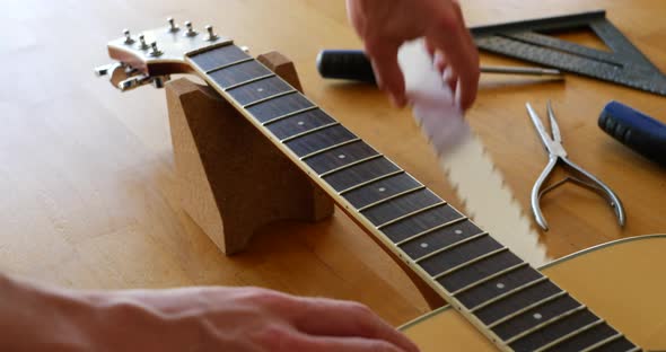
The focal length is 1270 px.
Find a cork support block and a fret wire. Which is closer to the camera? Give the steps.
Cork support block: at (235, 165), depth ≈ 97.4 cm
Fret wire: at (545, 324), depth ≈ 75.5 cm
Compare the depths: 75.5 < 97.4
Closer: fret wire
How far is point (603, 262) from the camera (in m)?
0.805
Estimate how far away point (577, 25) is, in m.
1.267
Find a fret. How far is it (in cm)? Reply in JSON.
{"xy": [517, 301], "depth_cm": 77.1}
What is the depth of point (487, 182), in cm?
87.4
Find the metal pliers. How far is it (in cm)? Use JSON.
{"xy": [569, 166], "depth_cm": 102.5}
